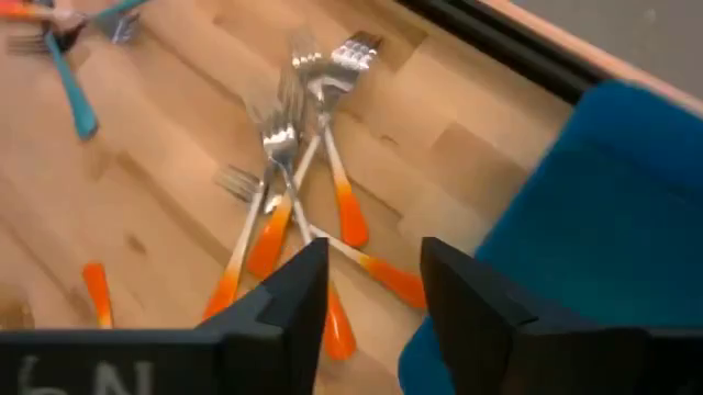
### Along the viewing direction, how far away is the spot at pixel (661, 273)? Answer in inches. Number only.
8.5

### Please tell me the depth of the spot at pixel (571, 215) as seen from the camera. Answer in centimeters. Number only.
23.0

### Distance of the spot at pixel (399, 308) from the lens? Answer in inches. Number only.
9.5

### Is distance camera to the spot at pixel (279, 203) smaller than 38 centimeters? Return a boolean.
True

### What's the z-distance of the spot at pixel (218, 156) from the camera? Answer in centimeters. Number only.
28.6

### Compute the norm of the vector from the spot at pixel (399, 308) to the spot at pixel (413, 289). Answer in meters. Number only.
0.016

